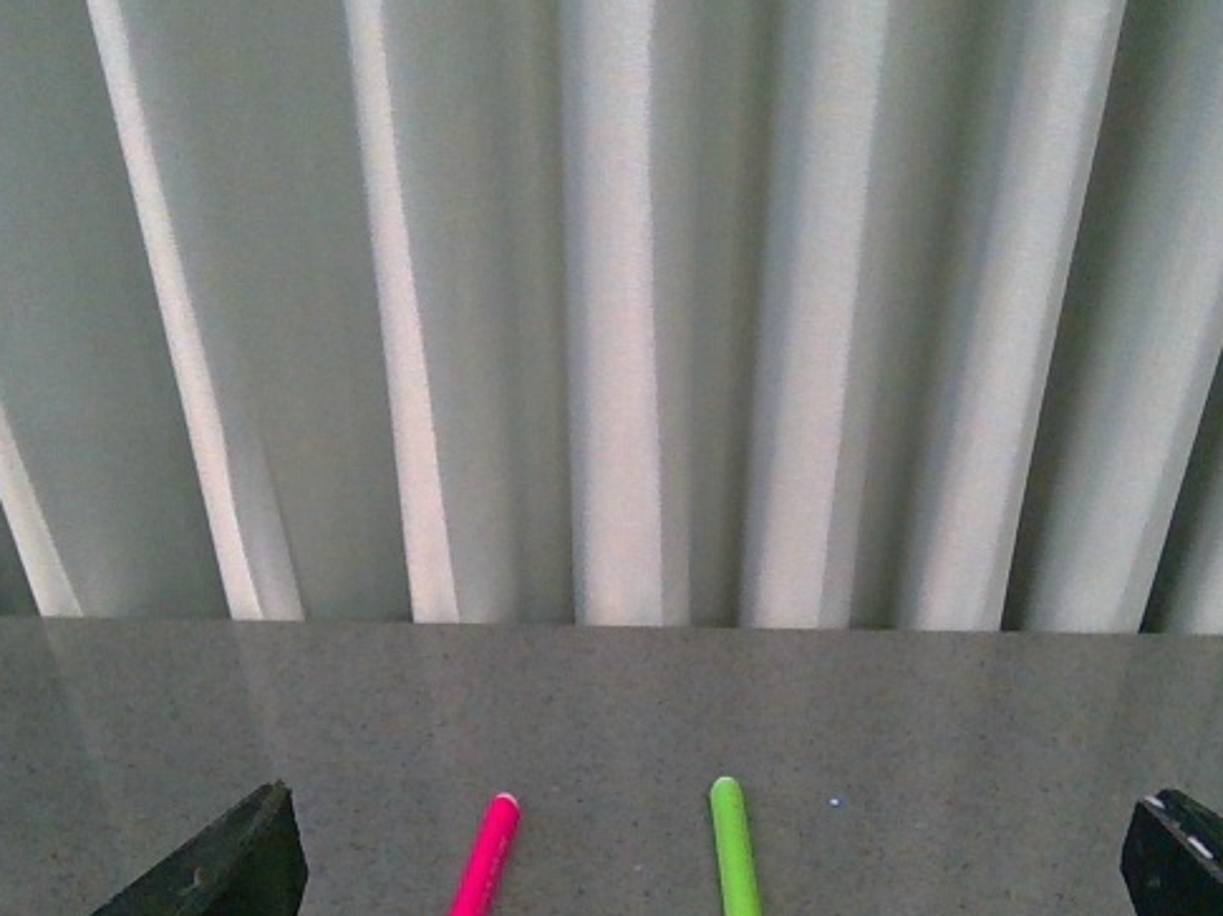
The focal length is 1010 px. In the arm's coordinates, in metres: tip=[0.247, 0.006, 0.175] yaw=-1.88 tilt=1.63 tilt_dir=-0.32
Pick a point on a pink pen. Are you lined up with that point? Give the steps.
Pink pen: at (472, 897)
Spot straight below the gripper: below the picture
Error right in the picture ≈ -0.076 m
Error up in the picture ≈ 0.252 m
Picture right, in the arm's axes = (cos(yaw), sin(yaw)) = (cos(-1.88), sin(-1.88)) = (-0.304, -0.953)
Picture up, in the arm's axes = (-sin(yaw), cos(yaw)) = (0.953, -0.304)
Move = error right × picture right + error up × picture up = -0.076 × (-0.304, -0.953) + 0.252 × (0.953, -0.304) = (0.263, -0.004) m
Goal = tip + move = (0.247, 0.006) + (0.263, -0.004) = (0.510, 0.002) m
Length of the move = √(0.263² + (-0.004)²) = 0.263 m
Lined up (within 0.02 m)? 0.263 ≥ 0.02, so no
